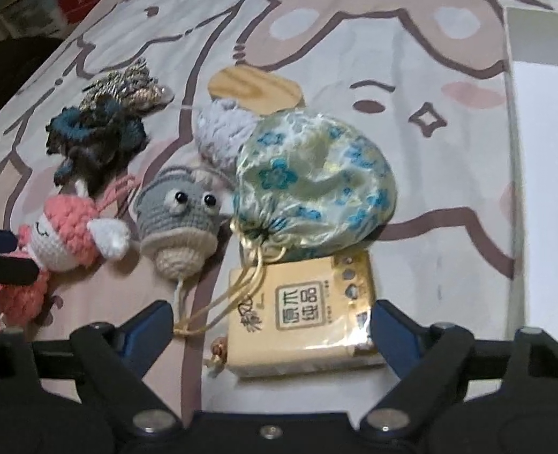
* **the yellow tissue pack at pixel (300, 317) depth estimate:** 7.0 in
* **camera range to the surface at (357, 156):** 8.6 in
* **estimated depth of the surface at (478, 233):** 7.9 in
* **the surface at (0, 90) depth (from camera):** 36.1 in
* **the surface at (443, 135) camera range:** 9.6 in
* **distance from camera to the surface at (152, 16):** 19.3 in
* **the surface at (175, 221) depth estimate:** 8.5 in
